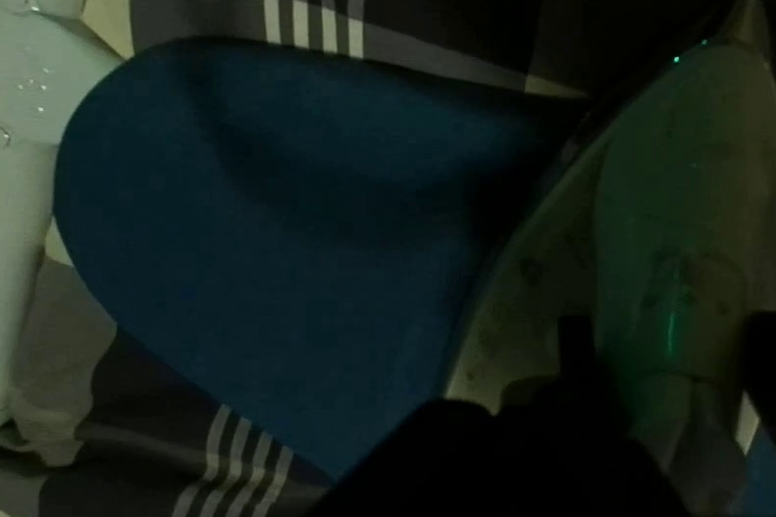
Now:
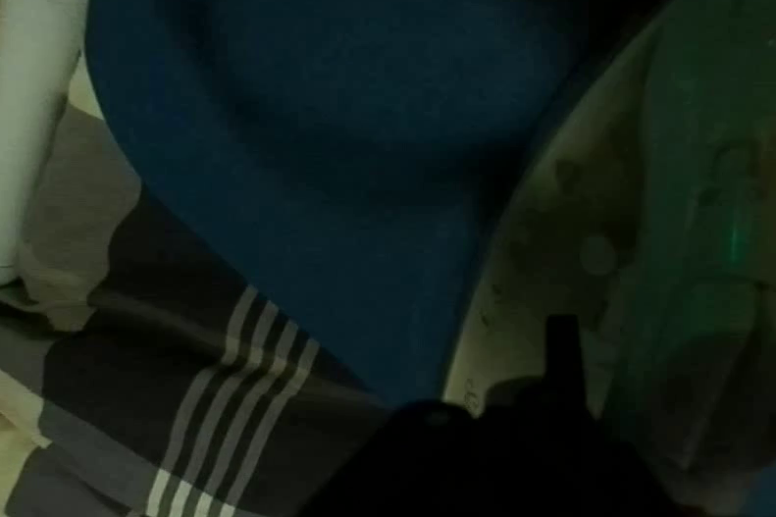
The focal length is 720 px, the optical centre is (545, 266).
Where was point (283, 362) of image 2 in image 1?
[261, 471]
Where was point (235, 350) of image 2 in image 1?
[216, 465]
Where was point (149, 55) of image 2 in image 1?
[111, 209]
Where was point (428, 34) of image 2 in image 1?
[355, 165]
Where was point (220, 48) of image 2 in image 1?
[173, 197]
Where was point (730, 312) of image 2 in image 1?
moved
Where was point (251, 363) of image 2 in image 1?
[232, 475]
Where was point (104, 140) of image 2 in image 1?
[78, 286]
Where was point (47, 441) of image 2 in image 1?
out of view
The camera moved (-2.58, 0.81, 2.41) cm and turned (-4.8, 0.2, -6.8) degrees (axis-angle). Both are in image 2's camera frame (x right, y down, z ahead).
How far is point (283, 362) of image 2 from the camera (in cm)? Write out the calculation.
Same point in image 1: (261, 471)
Lens distortion: small
Without the rotation = (261, 471) rotated by (4.8, -0.2, 6.8) degrees = (245, 373)
Parallax in x = 245 - 283 = -38 px
Pixels from centre = 245 - 545 = -300 px
Depth = (focal length · move right - pixels from centre · move ahead) / parallax = (720 · (-2.58) - (-300) · 2.41) / (-38) = (-1857.6 - (-723)) / (-38) = -1134.6 / (-38) = 29.9 cm
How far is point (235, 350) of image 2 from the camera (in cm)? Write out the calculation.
Same point in image 1: (216, 465)
Lens distortion: small
Without the rotation = (216, 465) rotated by (4.8, -0.2, 6.8) degrees = (201, 362)
Parallax in x = 201 - 235 = -34 px
Pixels from centre = 201 - 545 = -344 px
Depth = (focal length · move right - pixels from centre · move ahead) / parallax = (720 · (-2.58) - (-344) · 2.41) / (-34) = (-1857.6 - (-829.04)) / (-34) = -1028.56 / (-34) = 30.3 cm
